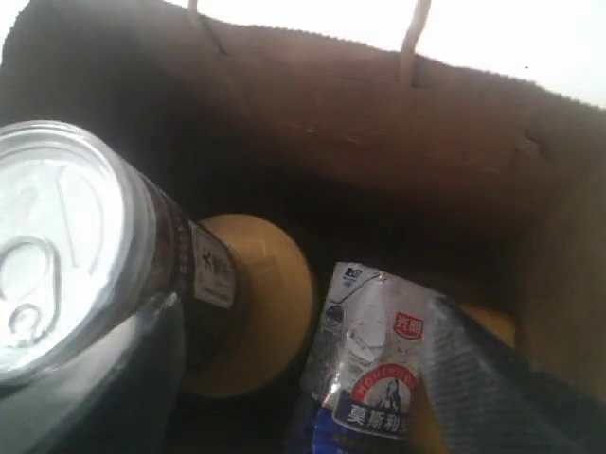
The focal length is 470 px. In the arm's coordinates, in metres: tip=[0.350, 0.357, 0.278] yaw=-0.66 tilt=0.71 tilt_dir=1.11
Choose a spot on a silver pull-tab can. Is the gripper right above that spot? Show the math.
Silver pull-tab can: at (57, 246)
Where the gripper would land: (332, 349)
Offset right in the image ≈ -0.060 m
Offset up in the image ≈ 0.020 m
Image right, in the arm's axes = (cos(yaw), sin(yaw)) = (cos(-0.66), sin(-0.66)) = (0.790, -0.613)
Image up, in the arm's axes = (-sin(yaw), cos(yaw)) = (0.613, 0.790)
Move = offset right × image right + offset up × image up = -0.060 × (0.790, -0.613) + 0.020 × (0.613, 0.790) = (-0.035, 0.053) m
Goal = tip + move = (0.350, 0.357) + (-0.035, 0.053) = (0.315, 0.410) m
Length of the move = √((-0.035)² + 0.053²) = 0.064 m
Lined up (within 0.02 m)? 0.064 ≥ 0.02, so no
